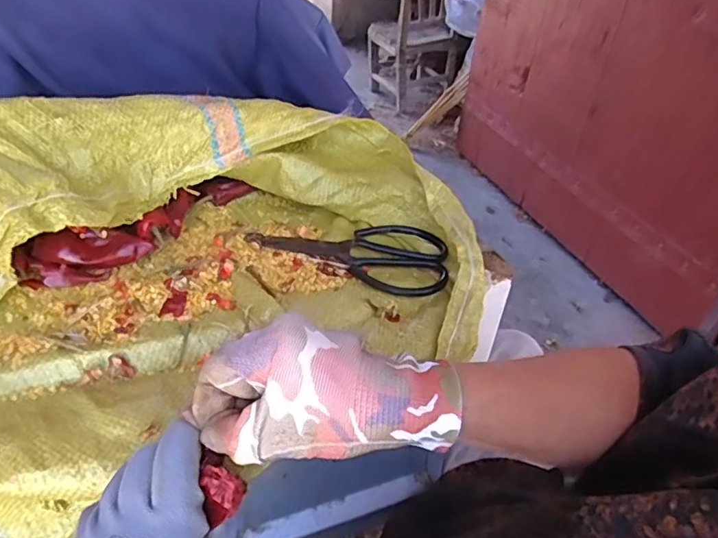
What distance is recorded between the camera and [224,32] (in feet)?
1.910

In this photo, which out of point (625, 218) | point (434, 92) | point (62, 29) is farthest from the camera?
point (434, 92)

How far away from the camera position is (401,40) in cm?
231.6

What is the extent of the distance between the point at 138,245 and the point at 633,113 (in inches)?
48.20

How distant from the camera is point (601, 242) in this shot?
151.9 centimetres

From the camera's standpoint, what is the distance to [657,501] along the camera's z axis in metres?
0.247

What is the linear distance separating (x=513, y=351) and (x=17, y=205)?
55.3cm

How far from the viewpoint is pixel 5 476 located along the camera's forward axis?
1.089 ft

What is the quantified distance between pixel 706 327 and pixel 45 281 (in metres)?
1.257

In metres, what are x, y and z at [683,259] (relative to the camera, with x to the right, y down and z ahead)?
(0.716, -0.022, 1.218)

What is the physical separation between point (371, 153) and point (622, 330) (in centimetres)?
105.1

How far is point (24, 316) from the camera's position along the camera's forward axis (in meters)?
0.428

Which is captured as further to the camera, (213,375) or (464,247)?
(464,247)

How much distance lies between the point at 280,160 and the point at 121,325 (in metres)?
0.222

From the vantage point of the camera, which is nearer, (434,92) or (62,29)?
(62,29)

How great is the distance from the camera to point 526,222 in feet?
5.748

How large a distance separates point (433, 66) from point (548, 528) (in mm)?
2586

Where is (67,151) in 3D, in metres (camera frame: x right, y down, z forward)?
(-0.236, -0.095, 0.440)

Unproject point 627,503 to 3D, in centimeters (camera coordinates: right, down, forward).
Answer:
(12.4, 10.8, 25.8)

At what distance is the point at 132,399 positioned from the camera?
0.382 meters

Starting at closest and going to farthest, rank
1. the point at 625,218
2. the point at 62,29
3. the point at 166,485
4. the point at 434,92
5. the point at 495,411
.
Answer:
the point at 166,485 → the point at 495,411 → the point at 62,29 → the point at 625,218 → the point at 434,92

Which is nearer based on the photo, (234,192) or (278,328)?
(278,328)

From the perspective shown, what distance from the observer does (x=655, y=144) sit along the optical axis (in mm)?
1292
